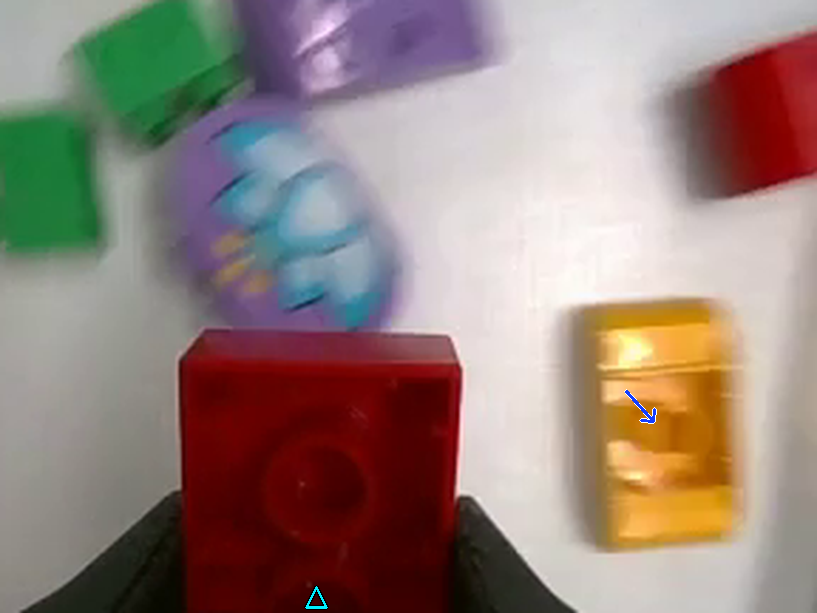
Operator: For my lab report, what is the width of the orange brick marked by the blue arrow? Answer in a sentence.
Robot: It measures about 3.9 cm.
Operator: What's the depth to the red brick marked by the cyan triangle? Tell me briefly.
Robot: Looks like 12.7 cm.
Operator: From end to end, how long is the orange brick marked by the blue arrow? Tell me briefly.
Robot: 6.0 cm.
